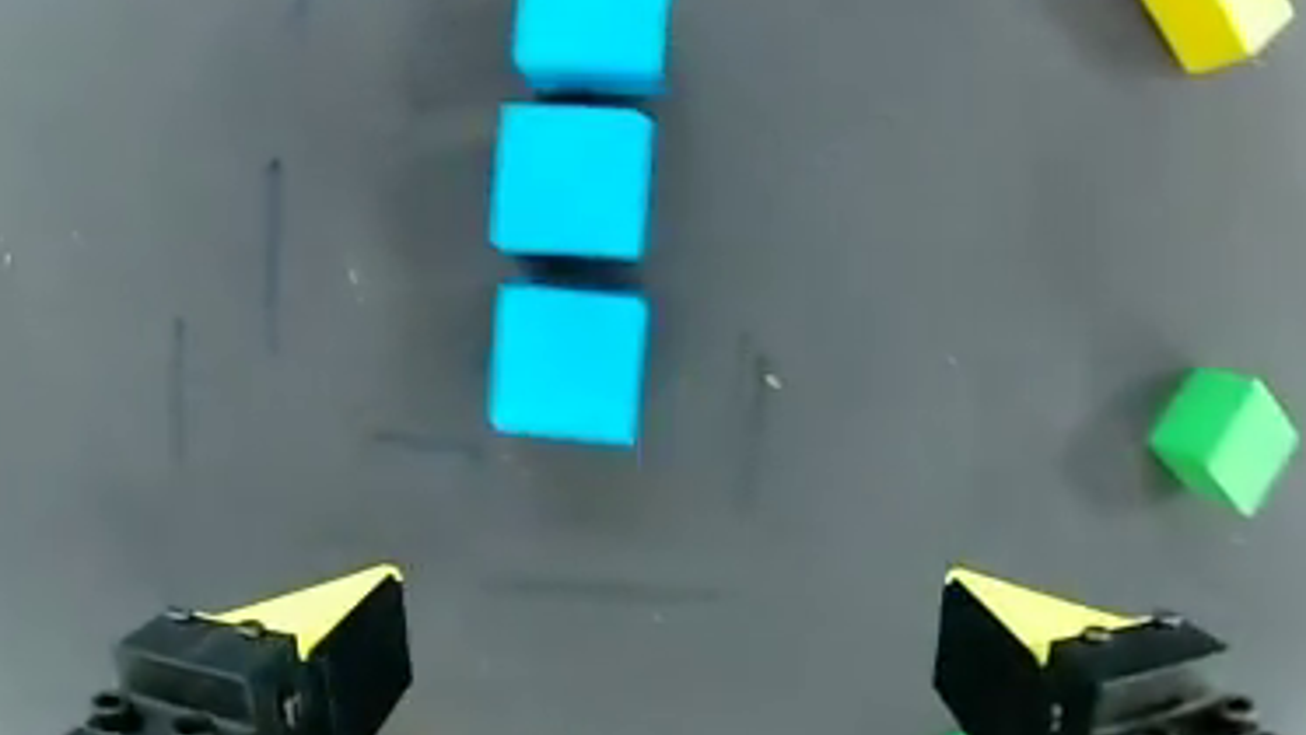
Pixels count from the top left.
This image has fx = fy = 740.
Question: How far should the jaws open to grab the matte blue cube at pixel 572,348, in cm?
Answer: 3.1 centimetres

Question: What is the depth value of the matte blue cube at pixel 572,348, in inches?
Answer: 5.9 inches from the camera.

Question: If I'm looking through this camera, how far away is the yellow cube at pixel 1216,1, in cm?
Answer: Somewhere near 14.6 centimetres.

